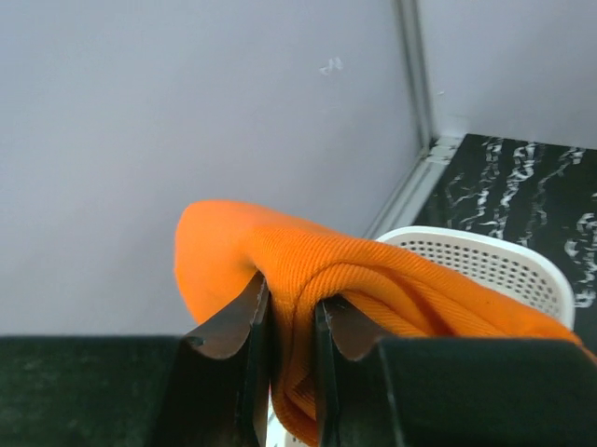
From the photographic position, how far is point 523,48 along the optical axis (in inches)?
20.23

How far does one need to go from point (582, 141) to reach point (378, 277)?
0.63m

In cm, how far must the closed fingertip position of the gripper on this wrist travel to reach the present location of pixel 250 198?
30.3

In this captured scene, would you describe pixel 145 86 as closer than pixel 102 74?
No

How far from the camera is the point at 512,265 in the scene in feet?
1.44

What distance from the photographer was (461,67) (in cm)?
58.9

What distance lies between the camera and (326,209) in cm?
56.4

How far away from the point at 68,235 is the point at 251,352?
0.30 m

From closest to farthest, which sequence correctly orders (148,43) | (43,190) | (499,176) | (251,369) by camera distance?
(251,369) → (43,190) → (148,43) → (499,176)

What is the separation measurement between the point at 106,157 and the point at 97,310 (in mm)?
145

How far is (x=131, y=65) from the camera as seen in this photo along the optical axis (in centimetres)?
29.8

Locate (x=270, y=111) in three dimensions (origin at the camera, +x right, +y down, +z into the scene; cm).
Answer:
(-3.5, -13.5, 42.2)

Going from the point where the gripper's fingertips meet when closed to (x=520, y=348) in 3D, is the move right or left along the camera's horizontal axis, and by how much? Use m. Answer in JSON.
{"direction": "right", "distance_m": 0.023}

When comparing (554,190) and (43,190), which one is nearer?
(43,190)

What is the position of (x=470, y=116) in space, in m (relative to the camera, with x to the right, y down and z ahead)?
(0.309, -0.200, 0.654)

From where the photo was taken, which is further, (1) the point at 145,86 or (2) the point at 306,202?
(2) the point at 306,202

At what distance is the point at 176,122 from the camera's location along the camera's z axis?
13.49 inches

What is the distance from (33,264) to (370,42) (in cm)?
49.0

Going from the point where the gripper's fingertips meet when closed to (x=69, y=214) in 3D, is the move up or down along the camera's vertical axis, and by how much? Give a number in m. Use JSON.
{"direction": "up", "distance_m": 0.029}

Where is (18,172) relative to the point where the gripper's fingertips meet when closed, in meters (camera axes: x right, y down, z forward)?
(-0.205, -0.059, 0.115)

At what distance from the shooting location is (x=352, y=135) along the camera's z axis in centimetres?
55.6

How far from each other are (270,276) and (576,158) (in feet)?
2.12

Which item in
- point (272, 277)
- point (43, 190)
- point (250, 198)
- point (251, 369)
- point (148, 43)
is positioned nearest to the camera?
point (251, 369)

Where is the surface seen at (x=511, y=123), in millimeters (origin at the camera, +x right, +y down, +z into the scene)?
(362, -178, 616)

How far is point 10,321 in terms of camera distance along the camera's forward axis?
0.950 ft

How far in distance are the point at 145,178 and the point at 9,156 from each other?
4.05 inches

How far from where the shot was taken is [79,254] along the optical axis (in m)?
0.31
